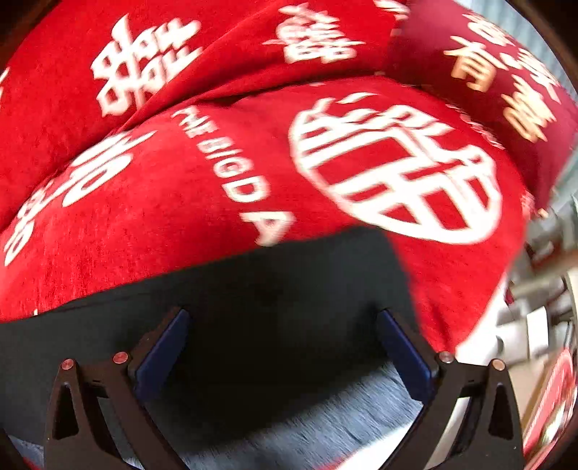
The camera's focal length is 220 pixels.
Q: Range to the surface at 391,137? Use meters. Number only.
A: 0.231
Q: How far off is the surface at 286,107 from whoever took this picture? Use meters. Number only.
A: 0.286
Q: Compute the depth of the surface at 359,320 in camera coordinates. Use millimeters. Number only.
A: 112
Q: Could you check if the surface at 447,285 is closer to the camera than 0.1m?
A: no
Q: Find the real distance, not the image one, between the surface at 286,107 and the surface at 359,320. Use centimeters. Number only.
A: 30.5
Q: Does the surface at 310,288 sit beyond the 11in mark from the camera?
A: no
